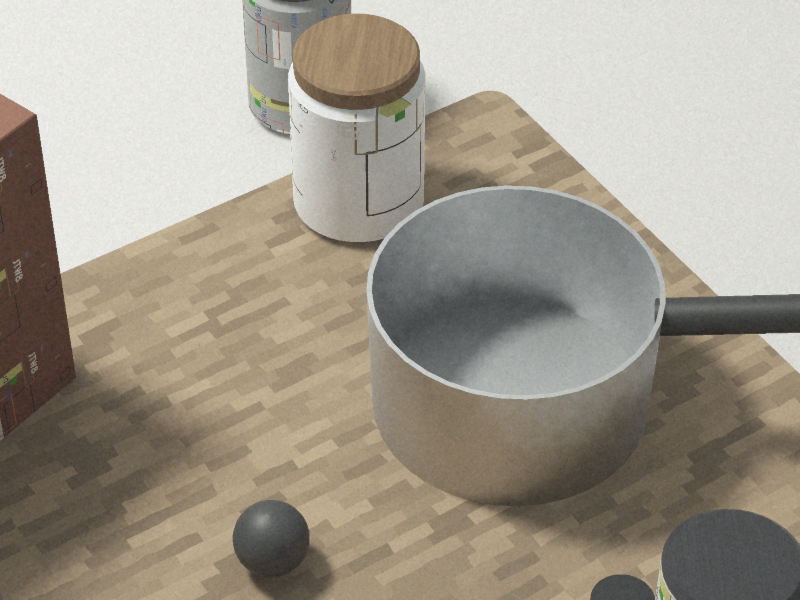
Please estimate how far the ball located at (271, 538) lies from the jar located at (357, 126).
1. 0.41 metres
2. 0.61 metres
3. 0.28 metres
3
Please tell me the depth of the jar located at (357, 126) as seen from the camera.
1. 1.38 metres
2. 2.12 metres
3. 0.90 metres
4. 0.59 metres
1
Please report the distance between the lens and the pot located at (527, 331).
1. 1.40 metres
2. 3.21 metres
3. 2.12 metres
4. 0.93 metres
1
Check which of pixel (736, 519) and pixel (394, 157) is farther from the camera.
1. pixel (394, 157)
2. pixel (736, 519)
1
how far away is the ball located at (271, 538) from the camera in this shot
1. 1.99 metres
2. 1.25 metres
2
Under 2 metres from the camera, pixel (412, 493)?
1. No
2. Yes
2
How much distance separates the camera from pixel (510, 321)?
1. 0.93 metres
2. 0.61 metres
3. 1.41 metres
3
